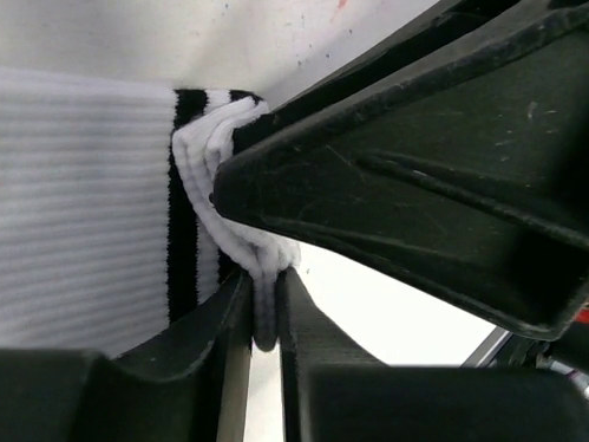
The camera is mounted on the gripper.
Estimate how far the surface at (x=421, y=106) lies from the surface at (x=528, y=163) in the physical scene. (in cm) ~2.4 cm
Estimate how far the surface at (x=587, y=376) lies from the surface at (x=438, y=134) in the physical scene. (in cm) ~41.8 cm
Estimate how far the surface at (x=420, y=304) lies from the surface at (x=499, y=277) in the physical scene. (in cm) ~16.4 cm
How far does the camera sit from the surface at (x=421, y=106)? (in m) ~0.086 m
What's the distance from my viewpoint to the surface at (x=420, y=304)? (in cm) ~25.8 cm
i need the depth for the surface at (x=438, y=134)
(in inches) ~3.5 in
